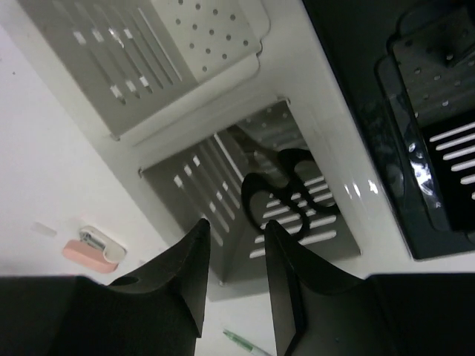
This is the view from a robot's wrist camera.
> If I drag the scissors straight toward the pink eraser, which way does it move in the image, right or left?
left
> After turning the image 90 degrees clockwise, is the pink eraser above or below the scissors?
above
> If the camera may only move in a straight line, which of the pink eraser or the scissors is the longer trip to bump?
the pink eraser
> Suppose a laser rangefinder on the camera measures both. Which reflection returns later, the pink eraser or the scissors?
the pink eraser
